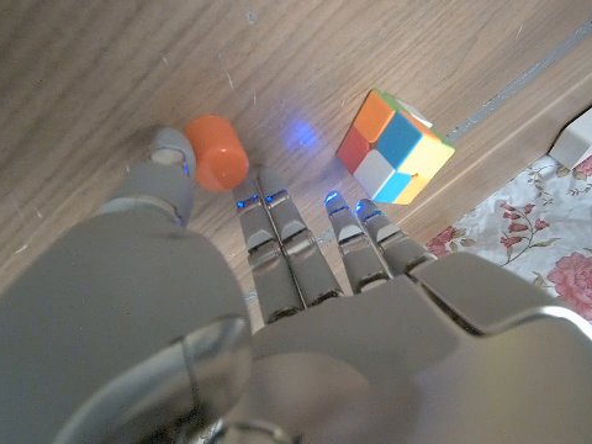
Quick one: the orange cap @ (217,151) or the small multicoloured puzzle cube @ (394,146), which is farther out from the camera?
the small multicoloured puzzle cube
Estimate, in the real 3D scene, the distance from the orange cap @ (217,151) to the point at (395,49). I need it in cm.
11.9 cm
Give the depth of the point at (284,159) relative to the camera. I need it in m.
0.186 m
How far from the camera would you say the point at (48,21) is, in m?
0.100 m
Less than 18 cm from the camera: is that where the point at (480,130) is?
nope
